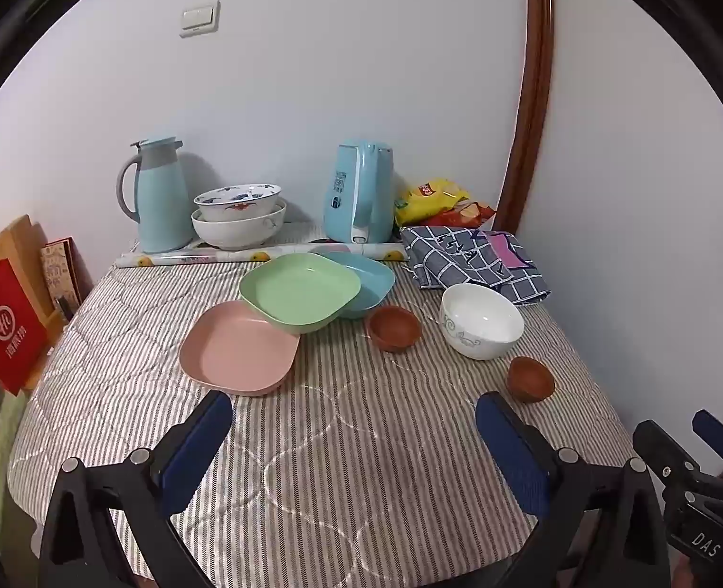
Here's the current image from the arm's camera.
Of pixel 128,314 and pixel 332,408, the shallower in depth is pixel 332,408.
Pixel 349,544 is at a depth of 181 mm.
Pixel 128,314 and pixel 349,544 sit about 454 mm from each other.
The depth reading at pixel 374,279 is 483 mm.
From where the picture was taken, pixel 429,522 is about 201 mm away.
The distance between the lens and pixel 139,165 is 412 mm.
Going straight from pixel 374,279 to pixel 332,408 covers 243 mm.
